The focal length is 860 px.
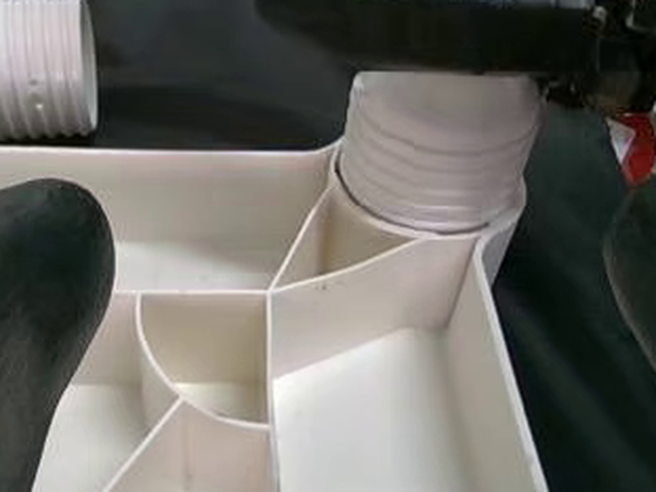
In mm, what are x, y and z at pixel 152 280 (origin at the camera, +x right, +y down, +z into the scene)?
(-51, 10, 249)

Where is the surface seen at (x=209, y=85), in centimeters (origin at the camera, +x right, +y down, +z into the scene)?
(-4.8, -6.5, 33.8)

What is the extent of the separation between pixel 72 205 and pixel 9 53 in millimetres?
209

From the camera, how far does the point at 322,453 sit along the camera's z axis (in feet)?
0.693

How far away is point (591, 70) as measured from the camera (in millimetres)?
188

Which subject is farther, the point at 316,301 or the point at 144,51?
the point at 144,51

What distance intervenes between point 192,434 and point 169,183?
8.6 centimetres

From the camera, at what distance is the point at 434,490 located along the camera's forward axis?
8.11 inches

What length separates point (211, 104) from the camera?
1.081 feet

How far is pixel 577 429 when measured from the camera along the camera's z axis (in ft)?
0.750

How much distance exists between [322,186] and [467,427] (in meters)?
0.083

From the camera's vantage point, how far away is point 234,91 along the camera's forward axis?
33.7cm

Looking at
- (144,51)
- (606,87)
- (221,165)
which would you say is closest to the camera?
(606,87)

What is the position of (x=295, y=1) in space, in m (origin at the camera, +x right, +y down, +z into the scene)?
(-0.007, -0.055, 0.187)

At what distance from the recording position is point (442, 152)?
219 millimetres

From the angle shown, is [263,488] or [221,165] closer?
[263,488]

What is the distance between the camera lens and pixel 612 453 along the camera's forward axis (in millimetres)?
224

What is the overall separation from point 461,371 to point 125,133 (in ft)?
0.511

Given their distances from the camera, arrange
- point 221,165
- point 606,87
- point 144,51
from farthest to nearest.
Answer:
point 144,51 → point 221,165 → point 606,87

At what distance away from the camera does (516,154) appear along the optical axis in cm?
22.5

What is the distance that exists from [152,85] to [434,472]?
0.645ft

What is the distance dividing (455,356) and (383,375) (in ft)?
0.066
